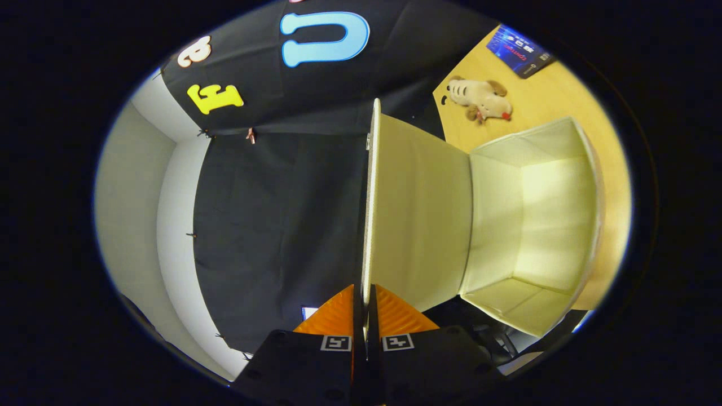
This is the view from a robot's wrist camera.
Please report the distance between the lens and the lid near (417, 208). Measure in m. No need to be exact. 0.19 m
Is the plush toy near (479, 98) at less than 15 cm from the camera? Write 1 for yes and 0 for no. 0
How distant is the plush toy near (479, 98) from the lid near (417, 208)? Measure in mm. 398 mm
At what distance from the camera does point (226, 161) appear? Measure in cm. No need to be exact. 88 cm
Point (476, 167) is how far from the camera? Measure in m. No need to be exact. 0.25 m
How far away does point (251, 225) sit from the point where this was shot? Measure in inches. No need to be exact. 35 in
